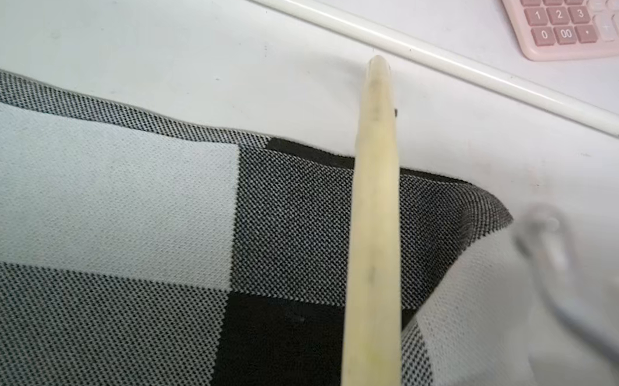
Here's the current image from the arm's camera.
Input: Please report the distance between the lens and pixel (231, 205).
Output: 21.7 centimeters.
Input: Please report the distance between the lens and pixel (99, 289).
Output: 19.8 centimeters.
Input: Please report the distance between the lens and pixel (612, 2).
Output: 30.4 centimeters.
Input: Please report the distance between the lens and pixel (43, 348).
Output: 18.7 centimeters.
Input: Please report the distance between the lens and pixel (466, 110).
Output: 26.7 centimeters.
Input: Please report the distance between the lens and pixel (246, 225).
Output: 21.3 centimeters.
